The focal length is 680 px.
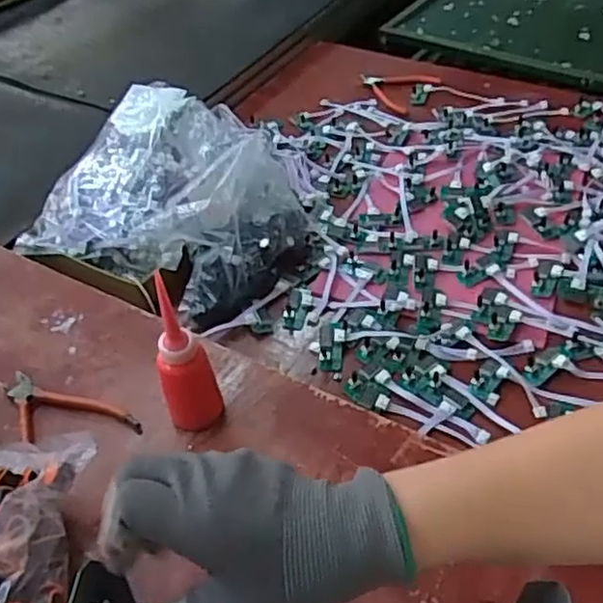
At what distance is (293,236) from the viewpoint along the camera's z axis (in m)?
0.870

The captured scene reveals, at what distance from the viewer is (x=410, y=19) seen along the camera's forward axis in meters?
1.333

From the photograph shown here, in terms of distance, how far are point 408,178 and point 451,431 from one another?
40.6 cm

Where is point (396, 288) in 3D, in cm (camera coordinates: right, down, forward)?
(11.3, -1.5, 81.5)

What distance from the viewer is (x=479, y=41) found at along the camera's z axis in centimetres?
128.1

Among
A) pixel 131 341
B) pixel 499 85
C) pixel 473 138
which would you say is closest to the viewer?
pixel 131 341

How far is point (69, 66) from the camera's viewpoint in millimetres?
1204

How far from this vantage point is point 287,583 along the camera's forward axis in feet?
0.982

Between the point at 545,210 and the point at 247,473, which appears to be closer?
the point at 247,473

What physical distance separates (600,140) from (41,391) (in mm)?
834

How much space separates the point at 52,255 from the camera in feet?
2.793

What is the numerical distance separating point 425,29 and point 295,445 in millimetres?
1005

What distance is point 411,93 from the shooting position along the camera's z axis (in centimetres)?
113.0

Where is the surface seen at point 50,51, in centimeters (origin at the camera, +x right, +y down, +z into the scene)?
(-45.9, -45.7, 124.5)

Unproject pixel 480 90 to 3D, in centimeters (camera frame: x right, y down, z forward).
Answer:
(29.6, -34.8, 112.4)

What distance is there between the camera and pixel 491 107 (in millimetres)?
1085

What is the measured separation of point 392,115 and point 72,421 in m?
0.716

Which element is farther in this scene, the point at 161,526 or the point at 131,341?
the point at 131,341

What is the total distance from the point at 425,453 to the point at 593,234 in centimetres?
42.8

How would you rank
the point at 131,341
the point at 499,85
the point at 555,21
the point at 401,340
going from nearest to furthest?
the point at 131,341
the point at 401,340
the point at 499,85
the point at 555,21

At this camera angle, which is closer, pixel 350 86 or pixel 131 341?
pixel 131 341

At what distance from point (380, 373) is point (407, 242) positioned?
0.689 ft

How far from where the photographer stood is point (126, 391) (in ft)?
2.125
